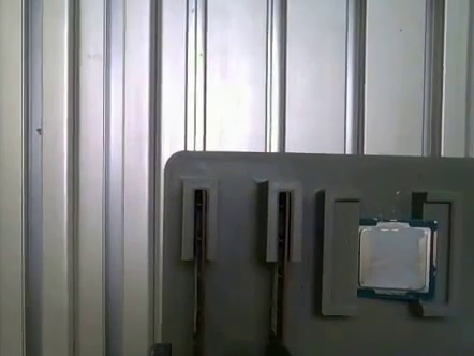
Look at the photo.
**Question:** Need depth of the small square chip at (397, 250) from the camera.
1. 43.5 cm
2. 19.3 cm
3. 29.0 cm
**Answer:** 2. 19.3 cm

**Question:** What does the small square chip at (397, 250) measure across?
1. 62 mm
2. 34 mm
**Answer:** 2. 34 mm

